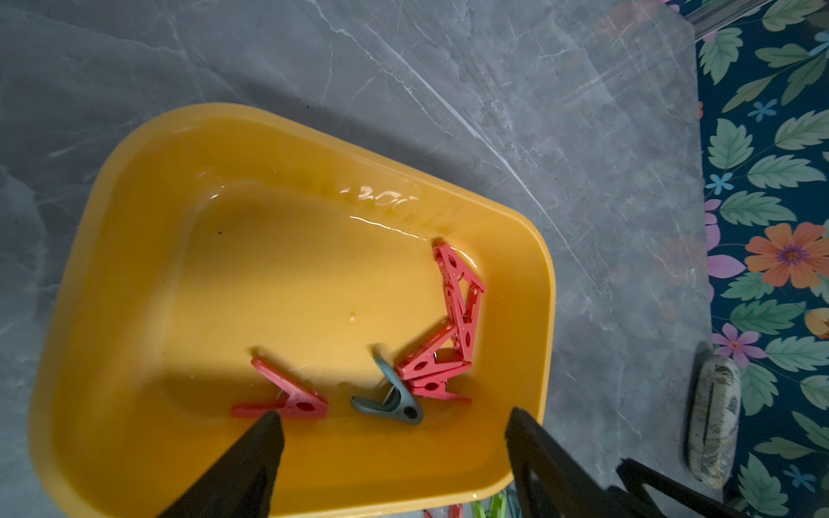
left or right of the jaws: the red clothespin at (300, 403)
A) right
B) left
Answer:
B)
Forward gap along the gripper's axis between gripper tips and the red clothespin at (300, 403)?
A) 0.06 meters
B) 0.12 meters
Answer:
A)
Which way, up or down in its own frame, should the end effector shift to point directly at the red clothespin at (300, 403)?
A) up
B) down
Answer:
B)
